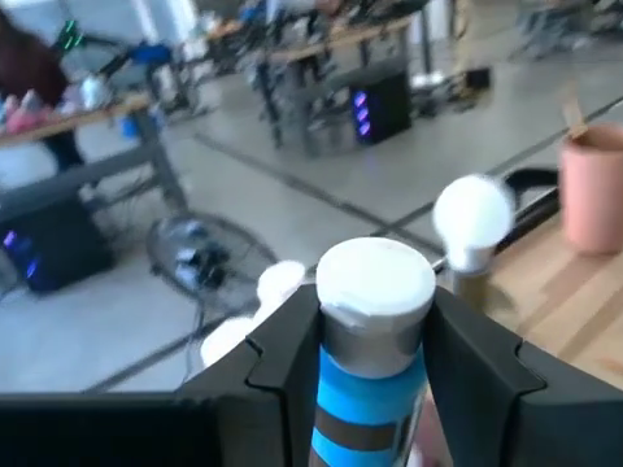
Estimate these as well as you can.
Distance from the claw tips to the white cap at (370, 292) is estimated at 0.021 metres.
